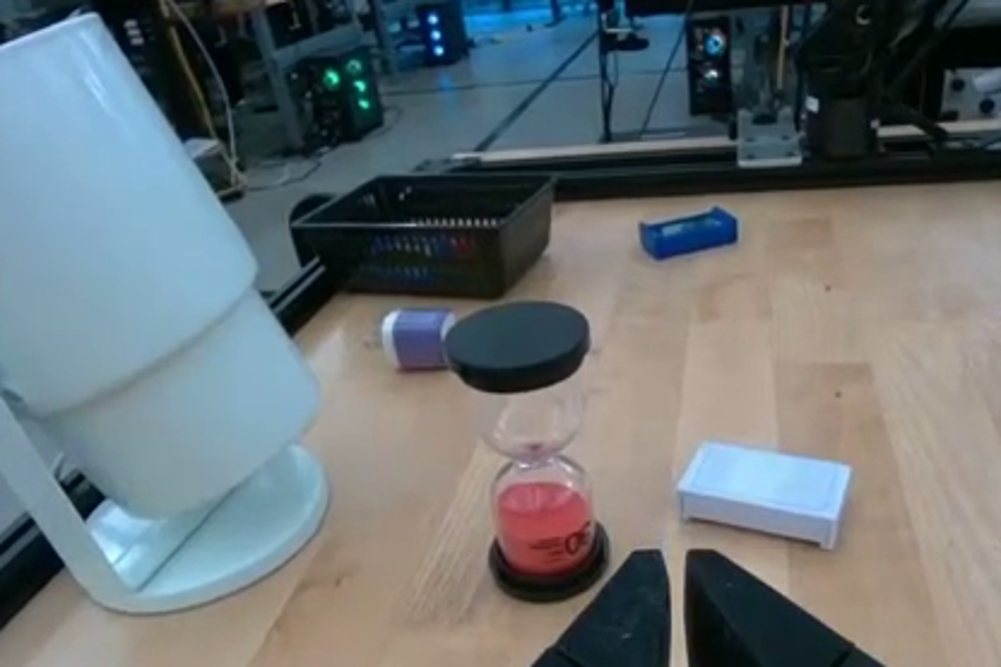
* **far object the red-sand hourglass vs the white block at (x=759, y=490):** The white block.
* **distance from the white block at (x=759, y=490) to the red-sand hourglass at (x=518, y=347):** 0.114m.
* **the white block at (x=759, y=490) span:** 0.060m.
